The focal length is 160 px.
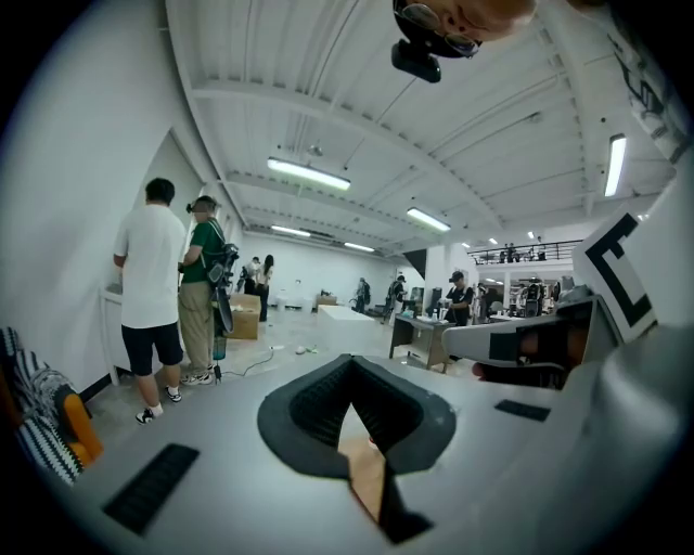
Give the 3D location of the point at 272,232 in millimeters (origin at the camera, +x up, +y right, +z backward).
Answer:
(1384, -2416, -4808)

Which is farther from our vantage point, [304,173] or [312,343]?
[312,343]

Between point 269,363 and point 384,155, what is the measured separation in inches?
122.15

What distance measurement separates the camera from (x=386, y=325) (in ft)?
15.99

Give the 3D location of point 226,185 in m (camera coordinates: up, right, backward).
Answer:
(1.692, -2.300, -2.405)

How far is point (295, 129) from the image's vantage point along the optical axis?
4.989 feet

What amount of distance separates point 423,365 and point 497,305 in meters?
3.10

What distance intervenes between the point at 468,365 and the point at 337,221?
453.5 centimetres

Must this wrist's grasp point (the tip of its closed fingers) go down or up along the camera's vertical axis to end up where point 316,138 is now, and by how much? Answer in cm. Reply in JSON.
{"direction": "up", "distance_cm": 178.3}

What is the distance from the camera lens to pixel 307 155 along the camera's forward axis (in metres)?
2.00

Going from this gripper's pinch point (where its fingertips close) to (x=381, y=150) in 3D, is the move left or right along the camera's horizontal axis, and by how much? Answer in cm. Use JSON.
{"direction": "right", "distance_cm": 40.4}

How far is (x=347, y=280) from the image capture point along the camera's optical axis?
5.80 meters

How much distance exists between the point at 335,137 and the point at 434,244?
4264 mm

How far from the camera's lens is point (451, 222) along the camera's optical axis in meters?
3.50

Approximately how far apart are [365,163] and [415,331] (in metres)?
2.65

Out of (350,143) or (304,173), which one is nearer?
(350,143)

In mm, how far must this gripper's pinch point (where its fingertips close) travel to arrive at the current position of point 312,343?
2993

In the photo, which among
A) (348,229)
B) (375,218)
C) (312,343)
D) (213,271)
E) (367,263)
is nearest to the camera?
(213,271)

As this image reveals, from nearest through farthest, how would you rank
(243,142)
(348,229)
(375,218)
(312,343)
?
(243,142)
(312,343)
(375,218)
(348,229)

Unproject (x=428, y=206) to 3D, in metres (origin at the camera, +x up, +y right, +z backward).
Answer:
(1.440, 1.639, -3.035)

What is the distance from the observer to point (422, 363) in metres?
2.28

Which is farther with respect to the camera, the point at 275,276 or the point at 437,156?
the point at 275,276

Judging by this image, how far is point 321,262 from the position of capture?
5.58 meters

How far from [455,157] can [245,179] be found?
3377 mm

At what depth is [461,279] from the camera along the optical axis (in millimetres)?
2118

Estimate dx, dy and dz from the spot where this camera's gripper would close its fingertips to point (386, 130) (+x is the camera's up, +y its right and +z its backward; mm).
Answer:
(1672, 405, -1328)

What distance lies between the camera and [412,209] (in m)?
2.75
